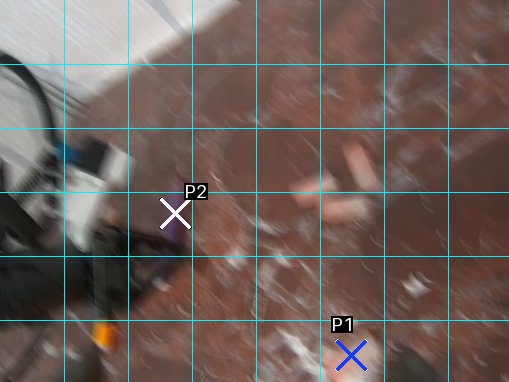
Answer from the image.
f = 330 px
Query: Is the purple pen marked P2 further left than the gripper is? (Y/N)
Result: Y
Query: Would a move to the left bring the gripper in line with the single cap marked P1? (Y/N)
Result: N
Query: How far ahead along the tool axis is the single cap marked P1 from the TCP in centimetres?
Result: 8.1 cm
